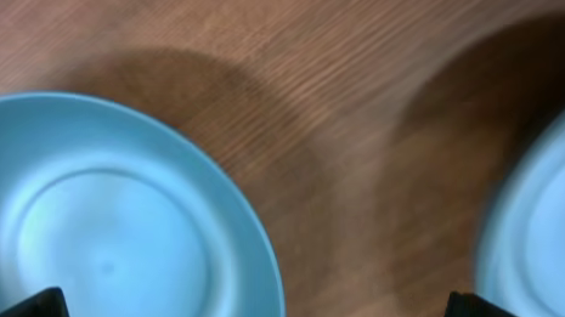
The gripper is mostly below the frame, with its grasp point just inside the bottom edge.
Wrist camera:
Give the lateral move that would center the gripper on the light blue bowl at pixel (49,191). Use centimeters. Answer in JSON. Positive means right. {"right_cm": -12}
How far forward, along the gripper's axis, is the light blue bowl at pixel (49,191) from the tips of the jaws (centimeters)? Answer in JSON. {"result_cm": 12}
